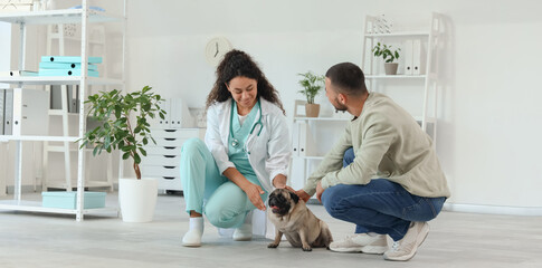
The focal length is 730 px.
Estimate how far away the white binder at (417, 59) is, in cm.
604.3
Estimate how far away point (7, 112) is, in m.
4.848
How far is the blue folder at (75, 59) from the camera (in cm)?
459.4
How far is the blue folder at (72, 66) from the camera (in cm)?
460.2
